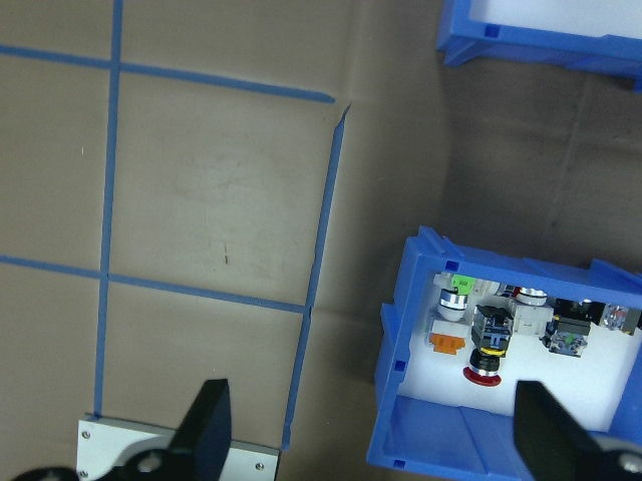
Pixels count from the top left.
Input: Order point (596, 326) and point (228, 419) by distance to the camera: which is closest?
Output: point (228, 419)
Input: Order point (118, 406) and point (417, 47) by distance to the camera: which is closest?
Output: point (417, 47)
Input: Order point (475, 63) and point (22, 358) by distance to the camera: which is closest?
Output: point (475, 63)
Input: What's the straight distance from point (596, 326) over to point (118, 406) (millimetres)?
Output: 563 mm
